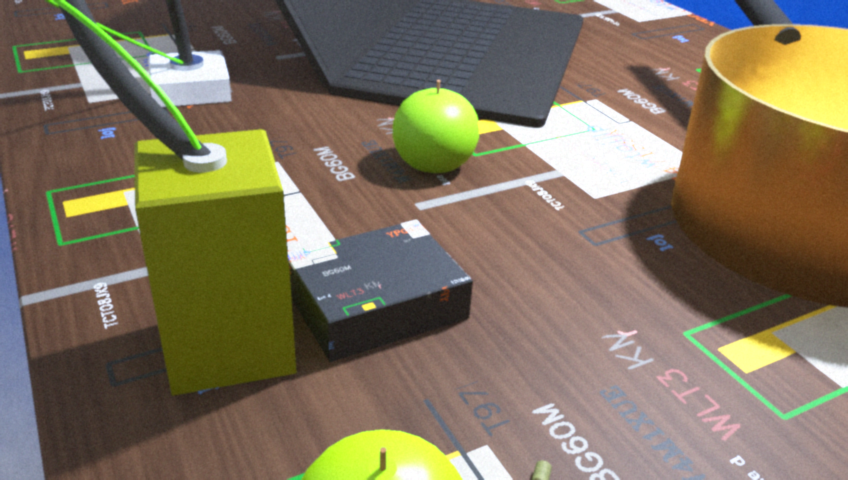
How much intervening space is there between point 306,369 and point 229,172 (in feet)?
0.40

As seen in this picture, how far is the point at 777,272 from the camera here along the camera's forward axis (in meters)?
0.49

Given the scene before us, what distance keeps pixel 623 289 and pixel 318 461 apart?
259 millimetres

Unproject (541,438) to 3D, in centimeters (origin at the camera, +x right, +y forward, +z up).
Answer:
(5.8, 38.2, -9.9)

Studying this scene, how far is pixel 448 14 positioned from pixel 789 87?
40.7cm

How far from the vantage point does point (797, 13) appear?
2832mm

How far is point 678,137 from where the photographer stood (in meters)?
0.67

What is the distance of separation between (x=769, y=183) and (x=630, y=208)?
119 mm

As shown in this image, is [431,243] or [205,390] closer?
[205,390]

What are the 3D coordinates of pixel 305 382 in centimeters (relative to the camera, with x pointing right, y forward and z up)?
(-6.3, 40.7, -7.5)

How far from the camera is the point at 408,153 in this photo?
1.886ft

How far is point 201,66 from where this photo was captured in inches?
27.14

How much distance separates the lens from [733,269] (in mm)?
507

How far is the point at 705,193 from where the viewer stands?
0.51m

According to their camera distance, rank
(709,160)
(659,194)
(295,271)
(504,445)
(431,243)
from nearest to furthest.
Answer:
(504,445)
(295,271)
(431,243)
(709,160)
(659,194)

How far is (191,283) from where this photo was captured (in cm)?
35.9

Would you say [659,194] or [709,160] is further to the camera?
[659,194]
